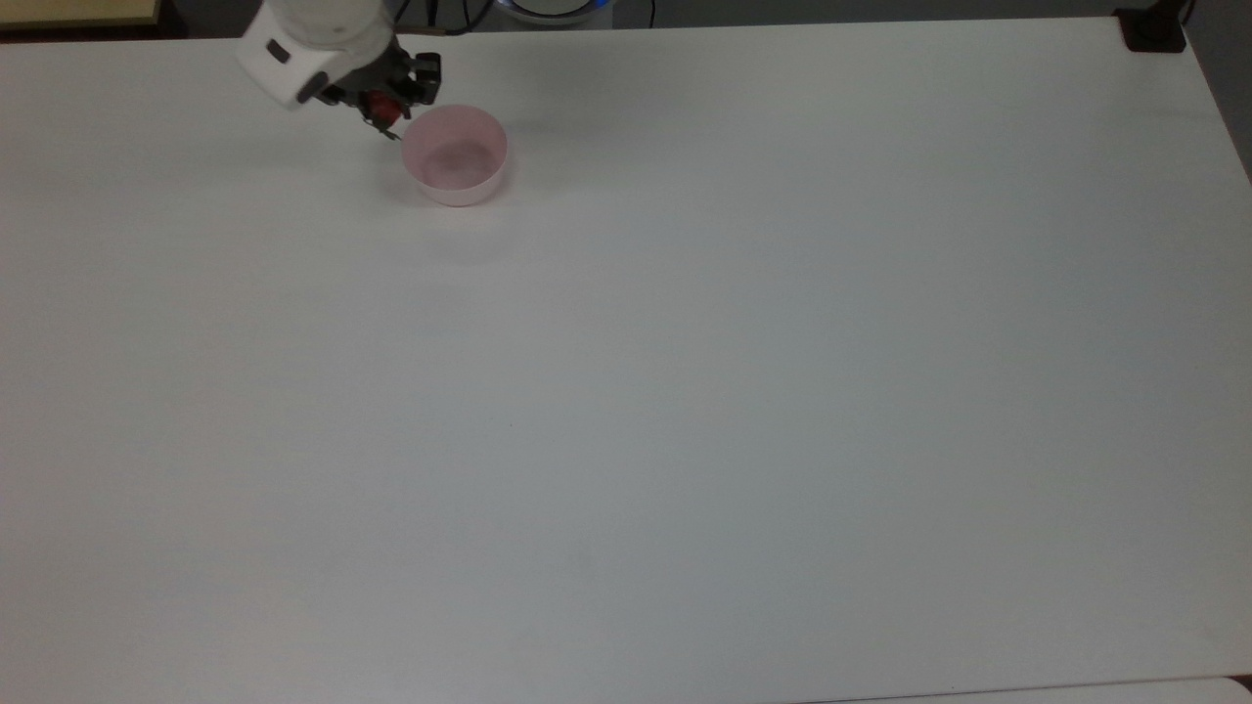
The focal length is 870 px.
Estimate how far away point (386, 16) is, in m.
0.698
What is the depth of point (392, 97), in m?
0.834
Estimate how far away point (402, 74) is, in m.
0.802
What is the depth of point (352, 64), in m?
0.703
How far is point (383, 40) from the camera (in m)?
0.711
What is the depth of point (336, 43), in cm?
67.3
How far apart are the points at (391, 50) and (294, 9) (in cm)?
13.3
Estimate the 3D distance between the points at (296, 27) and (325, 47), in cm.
2.5
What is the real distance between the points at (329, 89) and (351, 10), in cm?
21.3
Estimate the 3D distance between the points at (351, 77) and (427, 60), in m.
0.088
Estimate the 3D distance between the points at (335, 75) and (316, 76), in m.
0.021
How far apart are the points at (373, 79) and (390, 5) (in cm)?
7.7
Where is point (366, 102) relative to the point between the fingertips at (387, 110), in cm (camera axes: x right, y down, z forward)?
-1.8, -0.4, -1.4
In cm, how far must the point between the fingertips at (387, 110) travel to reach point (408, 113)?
3.0
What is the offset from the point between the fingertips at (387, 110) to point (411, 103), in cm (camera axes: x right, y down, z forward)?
3.5, 0.5, -4.2
